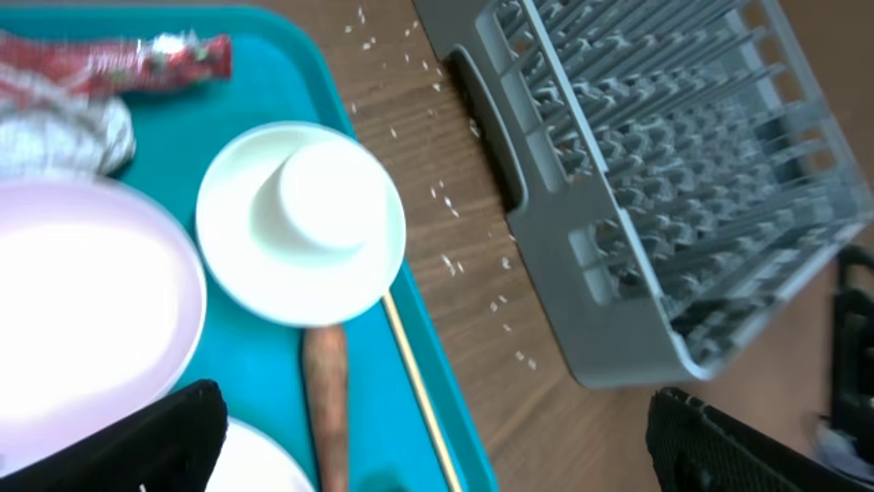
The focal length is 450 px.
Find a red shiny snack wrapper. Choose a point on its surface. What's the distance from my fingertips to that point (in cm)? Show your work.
Where the fingertips would meet: pixel (434, 404), depth ≈ 9.5 cm
Red shiny snack wrapper: pixel (99, 69), depth ≈ 22.6 cm
Ahead = object depth - fingertip depth = 22.6 - 9.5 = 13.1 cm
Right of the fingertips ≈ -17.4 cm
Down from the fingertips ≈ -12.6 cm
Total distance = √(ahead² + right² + down²) = √(13.1² + (-17.4)² + (-12.6)²) = 25.2 cm
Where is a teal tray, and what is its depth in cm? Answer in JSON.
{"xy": [280, 88], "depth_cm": 31.5}
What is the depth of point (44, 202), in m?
0.194
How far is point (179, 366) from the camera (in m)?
0.210
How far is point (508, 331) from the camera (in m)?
0.367
